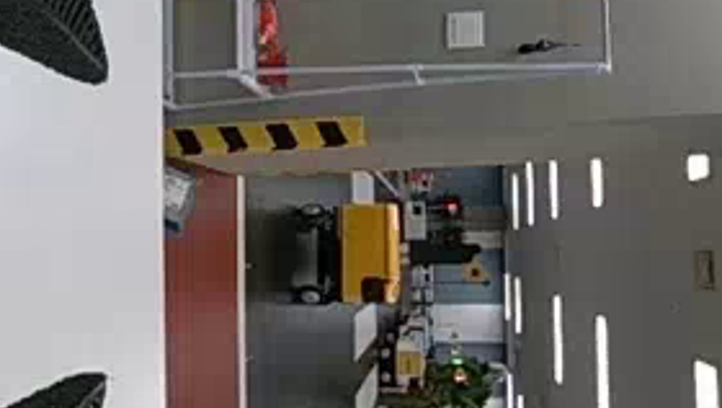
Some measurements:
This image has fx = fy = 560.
- How far away does the spot at [339, 336] sit from the point where this was shot? (Unit: cm)
- Somewhere near 573 centimeters.
- Say the depth of the spot at [367, 117]. (Unit: cm)
- Approximately 202 centimeters.
- distance camera the spot at [238, 349]
(Unit: cm)
- The camera is 305 centimeters from the spot at [238, 349].
- Answer this for the image: the spot at [279, 138] closer to the camera than the spot at [122, 251]? Reply YES or NO.
- NO
- How far would I have to move to get from the spot at [339, 336] to the spot at [367, 117] in a straight line? (Unit: cm)
- Best guess: 408 centimeters.
- Estimate the camera's range to the spot at [573, 401]. (Unit: cm)
- 739 centimeters.
- Would you say the spot at [158, 308] lies more than 24 centimeters from where the camera is? Reply YES or NO.
- YES
